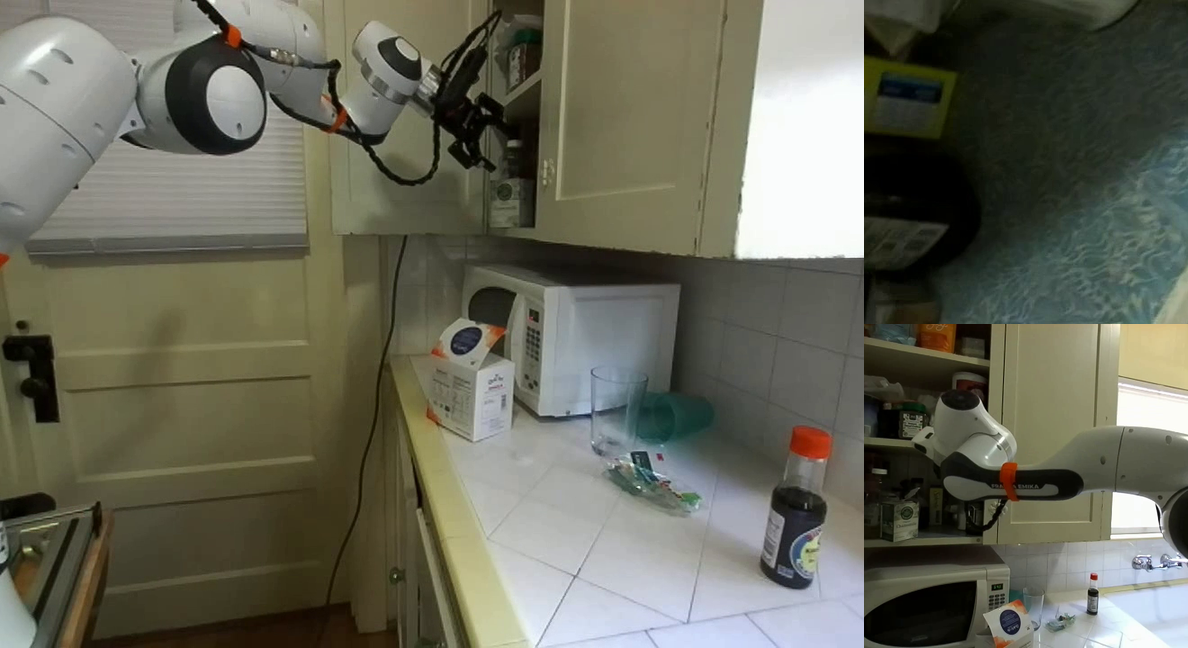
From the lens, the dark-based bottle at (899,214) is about 363 mm away.
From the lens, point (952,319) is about 421 mm away.
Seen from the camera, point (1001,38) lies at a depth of 408 mm.
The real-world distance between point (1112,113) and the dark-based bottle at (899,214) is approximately 128 mm.
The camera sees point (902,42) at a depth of 367 mm.
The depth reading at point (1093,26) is 348 mm.
